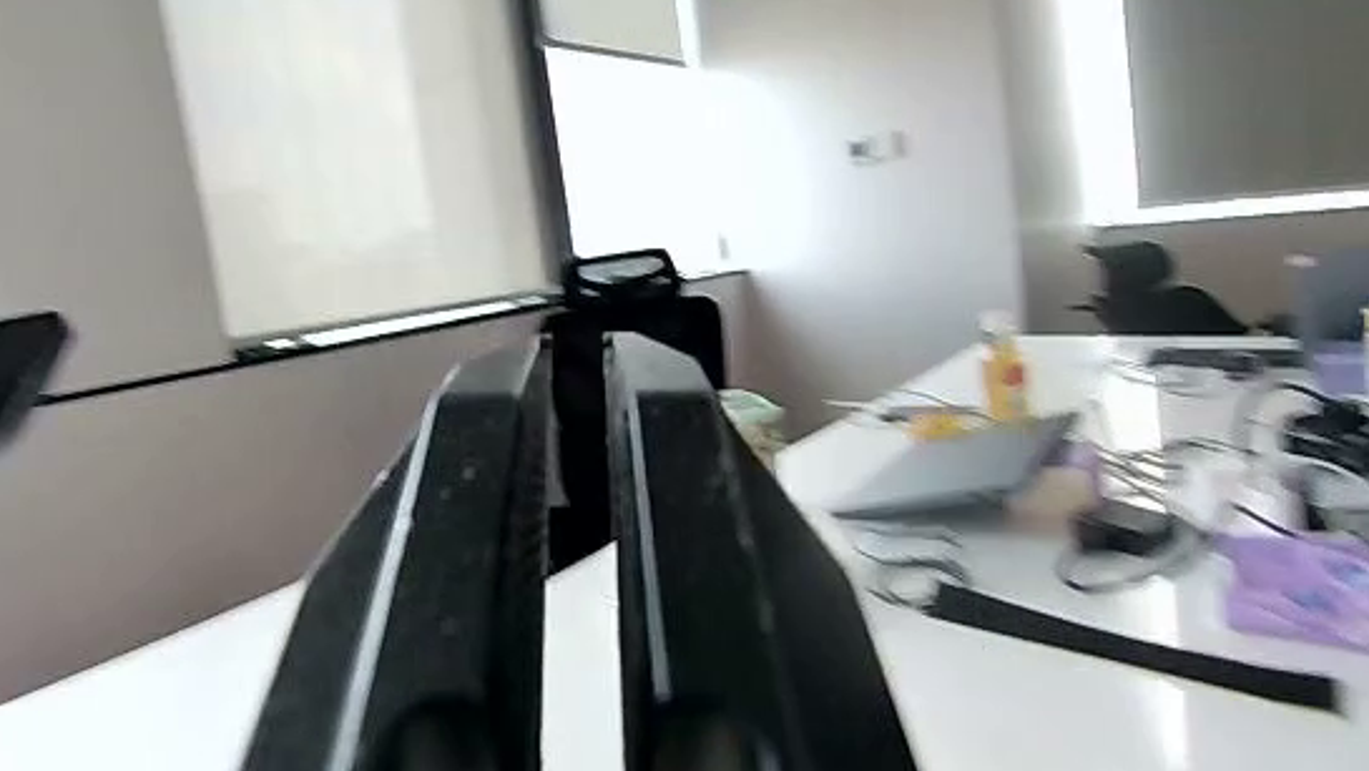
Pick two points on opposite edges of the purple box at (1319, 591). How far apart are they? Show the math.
Real span ≈ 8.6 cm
Edge pixels: (1310, 645), (1328, 538)
Span in pixels = √((1328 − 1310)² + (645 − 538)²) = 109 px
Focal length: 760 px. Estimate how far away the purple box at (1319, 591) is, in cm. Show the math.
Distance from the camera = focal length × real span / span in pixels = 760 × 8.6 / 109 = 60.0 cm
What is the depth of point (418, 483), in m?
0.066
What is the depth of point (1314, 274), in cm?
122.9
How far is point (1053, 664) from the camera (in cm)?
61.4
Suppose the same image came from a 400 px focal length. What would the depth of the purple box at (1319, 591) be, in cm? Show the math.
Distance from the camera = focal length × real span / span in pixels = 400 × 8.6 / 109 = 31.6 cm
